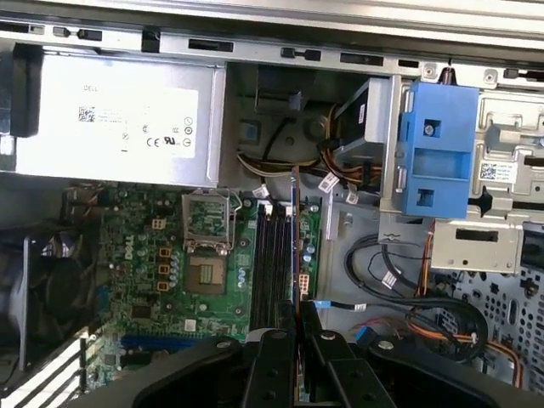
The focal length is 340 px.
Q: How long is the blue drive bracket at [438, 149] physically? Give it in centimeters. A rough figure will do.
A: 8 centimeters
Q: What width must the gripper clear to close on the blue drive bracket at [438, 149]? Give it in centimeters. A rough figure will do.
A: 5 centimeters
